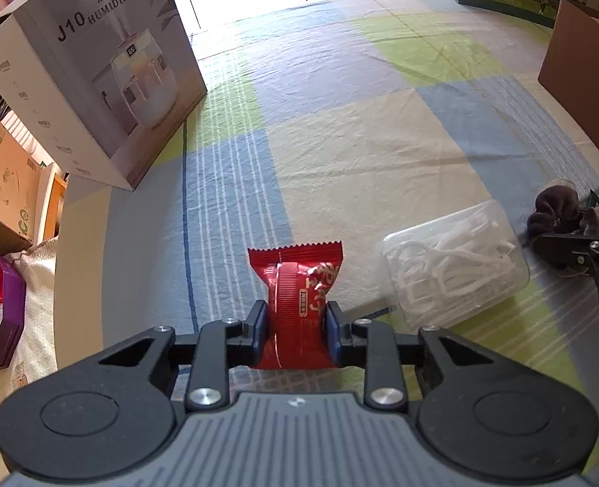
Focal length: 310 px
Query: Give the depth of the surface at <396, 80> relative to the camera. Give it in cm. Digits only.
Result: 26.1
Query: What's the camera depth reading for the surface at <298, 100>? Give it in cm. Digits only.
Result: 26.0
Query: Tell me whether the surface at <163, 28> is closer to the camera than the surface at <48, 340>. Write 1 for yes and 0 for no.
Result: 1
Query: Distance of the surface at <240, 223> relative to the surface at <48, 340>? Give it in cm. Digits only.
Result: 59.6
